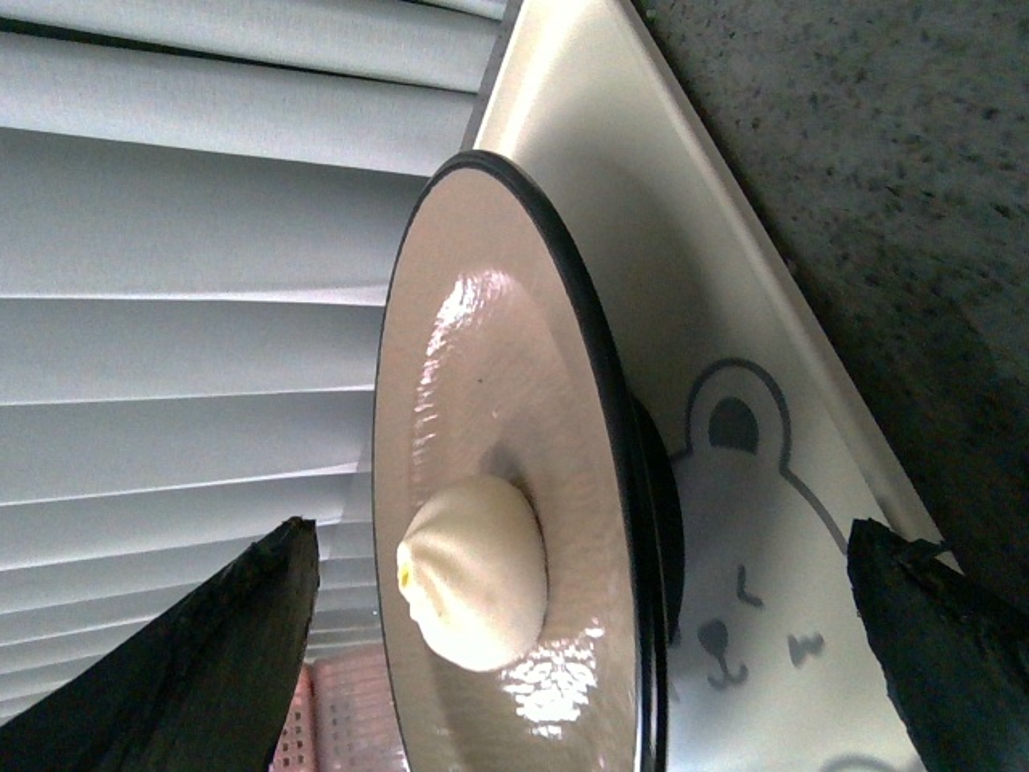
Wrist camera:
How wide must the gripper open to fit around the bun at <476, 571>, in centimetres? 4.5
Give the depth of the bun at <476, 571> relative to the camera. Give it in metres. 0.180
